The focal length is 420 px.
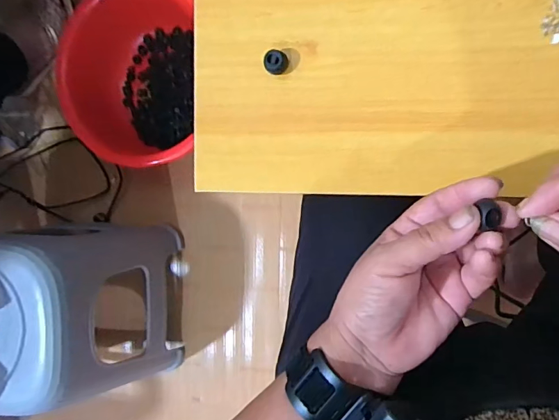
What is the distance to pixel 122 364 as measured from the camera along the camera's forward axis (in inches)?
30.58

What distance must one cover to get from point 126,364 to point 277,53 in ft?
2.162

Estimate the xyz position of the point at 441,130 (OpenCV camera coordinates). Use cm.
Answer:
(12.0, -5.8, 30.2)

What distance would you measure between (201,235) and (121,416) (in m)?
0.441

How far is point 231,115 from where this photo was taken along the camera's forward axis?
35.3 cm

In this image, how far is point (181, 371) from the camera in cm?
94.2

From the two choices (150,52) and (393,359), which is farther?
(150,52)

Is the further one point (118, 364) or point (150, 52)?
point (150, 52)

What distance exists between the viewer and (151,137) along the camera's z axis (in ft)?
3.281

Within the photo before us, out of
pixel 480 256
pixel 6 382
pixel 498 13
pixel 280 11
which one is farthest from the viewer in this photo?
pixel 6 382

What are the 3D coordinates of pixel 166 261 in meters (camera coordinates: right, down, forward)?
(-0.231, 0.111, 0.924)

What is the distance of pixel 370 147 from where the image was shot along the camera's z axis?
0.322 meters

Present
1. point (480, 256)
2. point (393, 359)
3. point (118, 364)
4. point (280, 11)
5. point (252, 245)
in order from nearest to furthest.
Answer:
point (480, 256), point (393, 359), point (280, 11), point (118, 364), point (252, 245)

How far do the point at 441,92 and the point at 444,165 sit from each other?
54mm

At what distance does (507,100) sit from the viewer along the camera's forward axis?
0.943ft

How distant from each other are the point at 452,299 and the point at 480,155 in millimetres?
111

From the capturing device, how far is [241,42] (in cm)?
34.5

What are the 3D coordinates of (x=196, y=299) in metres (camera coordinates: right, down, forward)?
(-0.179, 0.201, 0.961)

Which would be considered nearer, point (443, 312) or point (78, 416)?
point (443, 312)

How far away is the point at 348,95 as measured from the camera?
327 millimetres

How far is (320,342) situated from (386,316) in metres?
0.048

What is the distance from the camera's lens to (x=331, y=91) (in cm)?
33.2

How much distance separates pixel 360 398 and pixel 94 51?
90.3 cm
